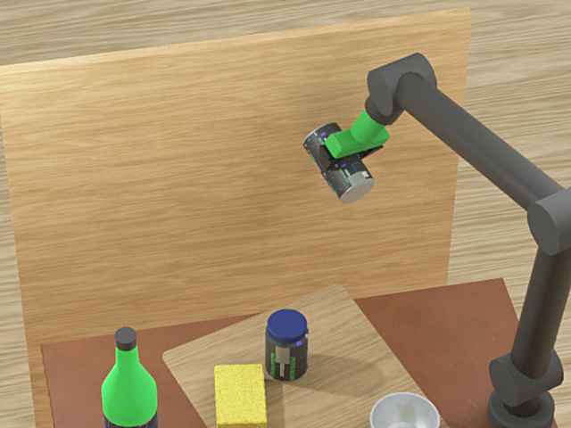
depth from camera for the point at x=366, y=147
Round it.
3.5 metres
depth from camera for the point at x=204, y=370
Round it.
3.3 metres
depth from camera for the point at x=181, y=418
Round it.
3.3 metres
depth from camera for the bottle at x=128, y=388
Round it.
3.0 metres
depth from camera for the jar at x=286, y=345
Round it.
3.3 metres
